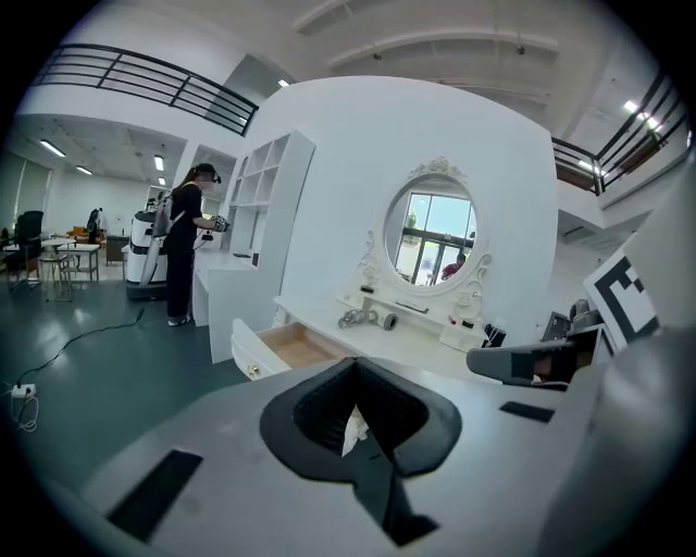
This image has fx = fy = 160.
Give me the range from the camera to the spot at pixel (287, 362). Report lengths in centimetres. 50.8
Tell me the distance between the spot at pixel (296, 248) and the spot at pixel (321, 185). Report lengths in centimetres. 52.7
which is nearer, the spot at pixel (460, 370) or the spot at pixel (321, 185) spot at pixel (460, 370)
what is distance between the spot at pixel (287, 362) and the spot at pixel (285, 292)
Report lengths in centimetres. 91.9
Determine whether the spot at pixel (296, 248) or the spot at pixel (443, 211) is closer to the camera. spot at pixel (443, 211)
